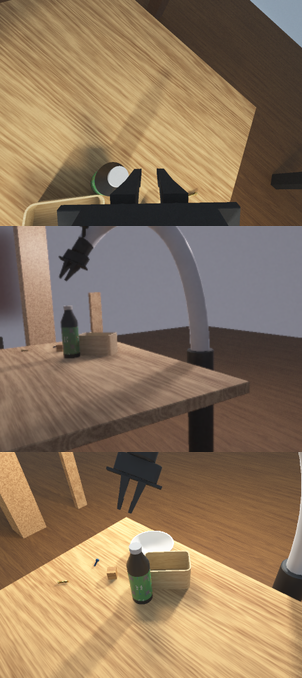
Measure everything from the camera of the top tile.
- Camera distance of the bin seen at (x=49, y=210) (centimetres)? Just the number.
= 33.7
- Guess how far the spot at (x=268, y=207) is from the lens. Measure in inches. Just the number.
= 56.4
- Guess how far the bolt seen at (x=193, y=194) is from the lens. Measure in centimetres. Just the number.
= 46.7
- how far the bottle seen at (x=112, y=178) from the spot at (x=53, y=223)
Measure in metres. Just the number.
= 0.210
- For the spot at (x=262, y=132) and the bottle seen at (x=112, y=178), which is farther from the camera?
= spot at (x=262, y=132)
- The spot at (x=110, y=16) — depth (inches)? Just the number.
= 25.2
